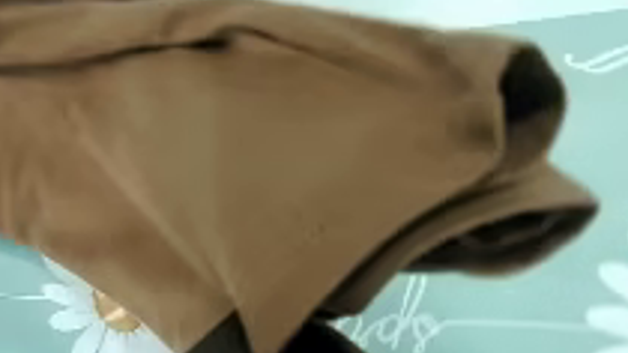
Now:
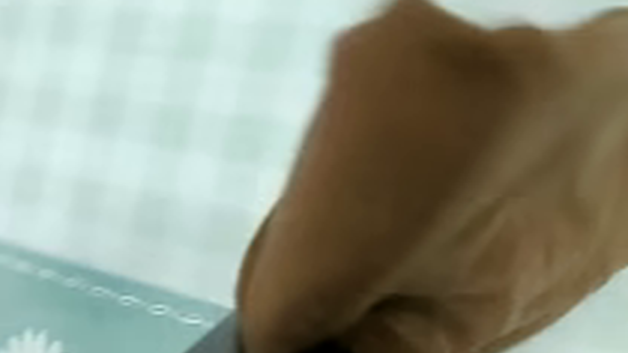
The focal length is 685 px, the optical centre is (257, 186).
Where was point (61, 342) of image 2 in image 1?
out of view
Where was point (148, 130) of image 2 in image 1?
out of view
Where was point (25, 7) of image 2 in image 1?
out of view
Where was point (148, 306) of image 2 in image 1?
out of view
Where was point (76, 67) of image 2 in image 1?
out of view
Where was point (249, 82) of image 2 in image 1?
out of view
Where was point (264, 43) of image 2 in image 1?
out of view
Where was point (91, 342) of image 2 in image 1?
out of view
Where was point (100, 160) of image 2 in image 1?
out of view
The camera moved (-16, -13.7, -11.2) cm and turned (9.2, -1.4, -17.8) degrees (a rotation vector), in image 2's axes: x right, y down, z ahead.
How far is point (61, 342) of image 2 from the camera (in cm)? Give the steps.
In image 1: out of view, so can't triangulate
Depth ~ 66.2 cm
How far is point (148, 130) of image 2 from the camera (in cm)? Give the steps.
In image 1: out of view, so can't triangulate
Depth ~ 62.5 cm
